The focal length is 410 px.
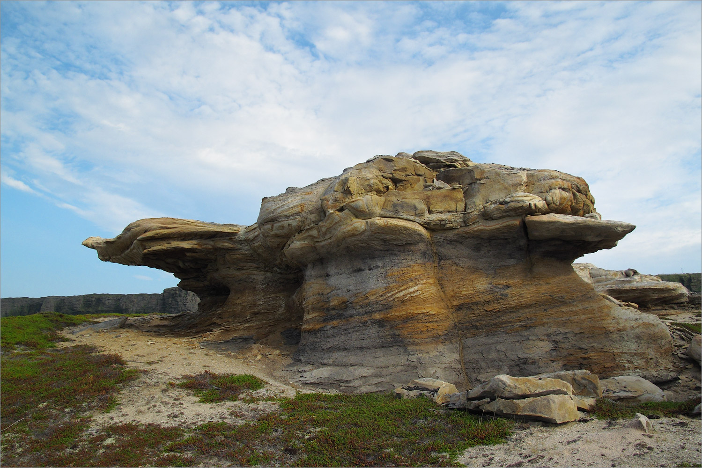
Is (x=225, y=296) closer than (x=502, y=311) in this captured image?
No

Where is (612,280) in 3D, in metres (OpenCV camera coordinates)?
(17.37, 3.10, 27.39)

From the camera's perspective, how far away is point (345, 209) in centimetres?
1911

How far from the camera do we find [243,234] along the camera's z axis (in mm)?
24500

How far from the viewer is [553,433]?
410 inches

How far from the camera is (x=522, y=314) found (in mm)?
16594

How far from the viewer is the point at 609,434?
1005 cm

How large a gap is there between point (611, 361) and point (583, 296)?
2526 millimetres

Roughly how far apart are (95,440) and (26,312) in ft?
178

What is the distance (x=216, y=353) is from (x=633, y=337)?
60.9 ft

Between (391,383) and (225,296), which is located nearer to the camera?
(391,383)

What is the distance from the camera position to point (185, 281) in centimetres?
2823

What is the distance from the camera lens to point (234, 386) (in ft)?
53.5

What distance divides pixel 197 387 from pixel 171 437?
437 cm

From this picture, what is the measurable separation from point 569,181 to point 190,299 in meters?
46.1

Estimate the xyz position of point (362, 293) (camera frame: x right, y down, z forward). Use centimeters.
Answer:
(51, 270, 1880)

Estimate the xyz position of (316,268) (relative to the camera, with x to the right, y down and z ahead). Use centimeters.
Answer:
(-175, 176, 2111)

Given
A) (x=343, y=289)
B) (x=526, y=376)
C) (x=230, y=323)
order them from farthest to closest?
(x=230, y=323) → (x=343, y=289) → (x=526, y=376)

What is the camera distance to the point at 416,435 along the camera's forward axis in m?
11.1

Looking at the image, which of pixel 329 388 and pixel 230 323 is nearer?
pixel 329 388

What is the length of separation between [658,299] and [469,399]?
21.1 meters

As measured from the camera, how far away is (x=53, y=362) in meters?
17.8

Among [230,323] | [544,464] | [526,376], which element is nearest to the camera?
[544,464]
